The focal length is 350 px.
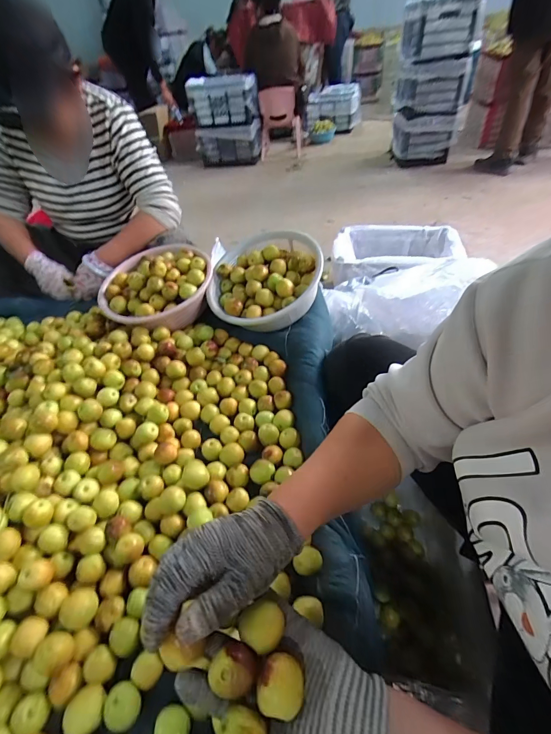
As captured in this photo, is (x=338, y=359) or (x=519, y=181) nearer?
(x=338, y=359)

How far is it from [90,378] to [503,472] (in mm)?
601

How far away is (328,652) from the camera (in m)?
0.278

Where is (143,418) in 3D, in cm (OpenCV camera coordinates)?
(-22.9, 9.0, 60.5)

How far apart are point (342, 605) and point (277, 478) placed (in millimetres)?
170

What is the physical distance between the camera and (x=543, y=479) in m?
0.238

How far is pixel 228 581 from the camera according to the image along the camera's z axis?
269 mm

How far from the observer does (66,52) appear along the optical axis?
801 mm

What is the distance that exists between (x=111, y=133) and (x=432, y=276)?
897mm

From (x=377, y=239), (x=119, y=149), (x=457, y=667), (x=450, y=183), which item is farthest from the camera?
(x=450, y=183)

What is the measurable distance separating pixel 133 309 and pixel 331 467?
0.566m

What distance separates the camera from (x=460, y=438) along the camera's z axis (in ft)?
1.030

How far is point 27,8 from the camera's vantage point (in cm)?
72.9

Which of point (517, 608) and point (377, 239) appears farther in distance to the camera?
point (377, 239)

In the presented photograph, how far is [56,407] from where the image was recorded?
0.569 m

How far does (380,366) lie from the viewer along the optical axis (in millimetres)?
602

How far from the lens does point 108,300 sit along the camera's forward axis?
758 millimetres

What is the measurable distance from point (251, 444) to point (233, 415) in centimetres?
7.3

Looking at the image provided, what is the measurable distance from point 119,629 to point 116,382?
0.365 m

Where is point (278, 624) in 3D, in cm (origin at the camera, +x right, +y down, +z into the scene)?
(0.3, 21.1, 28.4)

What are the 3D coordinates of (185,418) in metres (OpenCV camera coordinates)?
(-0.156, 0.090, 0.602)

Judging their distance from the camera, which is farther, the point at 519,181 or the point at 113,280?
the point at 519,181

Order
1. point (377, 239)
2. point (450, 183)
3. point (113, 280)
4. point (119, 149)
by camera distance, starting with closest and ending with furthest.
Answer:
point (113, 280), point (119, 149), point (377, 239), point (450, 183)
